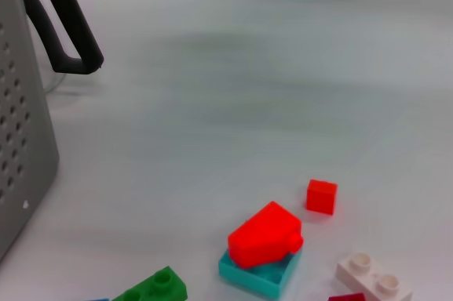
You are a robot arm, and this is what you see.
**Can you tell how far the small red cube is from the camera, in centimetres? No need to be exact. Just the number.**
27

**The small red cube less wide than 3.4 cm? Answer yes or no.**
yes

